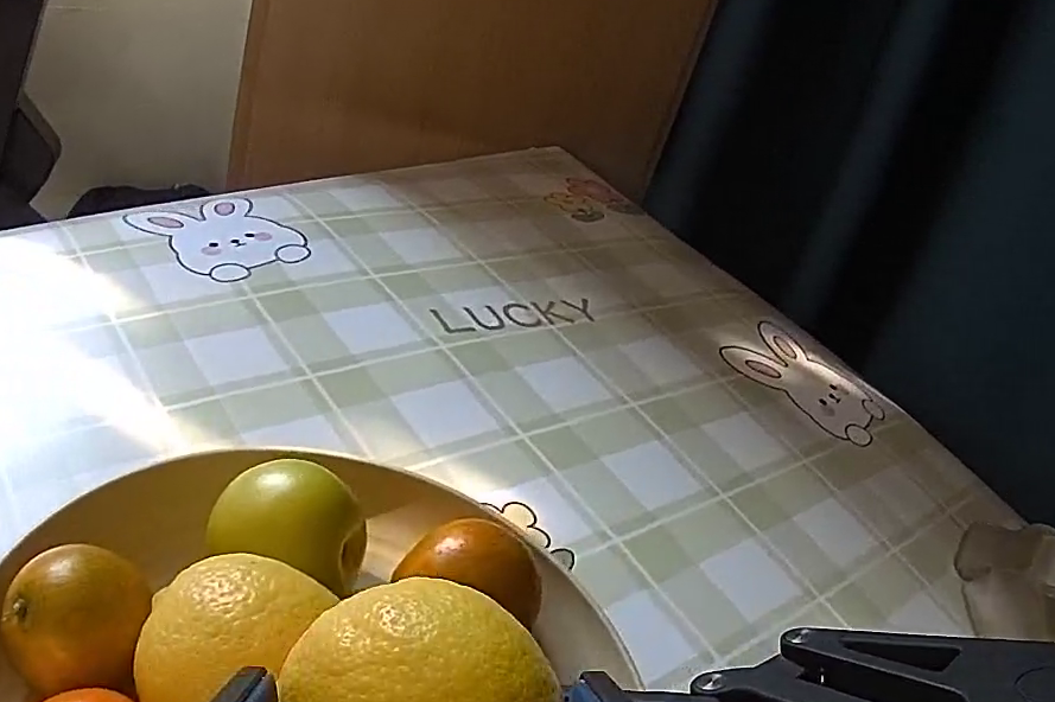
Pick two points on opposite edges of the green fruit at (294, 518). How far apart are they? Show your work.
True span: about 4.4 cm
Endpoints: (220, 495), (366, 541)
Apparent span = sqrt((366 - 220)^2 + (541 - 495)^2) = 153 px
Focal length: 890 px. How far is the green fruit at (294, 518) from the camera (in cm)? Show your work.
Distance = focal length * true span / apparent span = 890 * 4.4 / 153 = 25.6 cm
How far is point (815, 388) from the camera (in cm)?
43.8
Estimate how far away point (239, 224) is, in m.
0.433
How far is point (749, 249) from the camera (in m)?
0.588
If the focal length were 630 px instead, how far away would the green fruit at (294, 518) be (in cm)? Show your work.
Distance = focal length * true span / apparent span = 630 * 4.4 / 153 = 18.1 cm
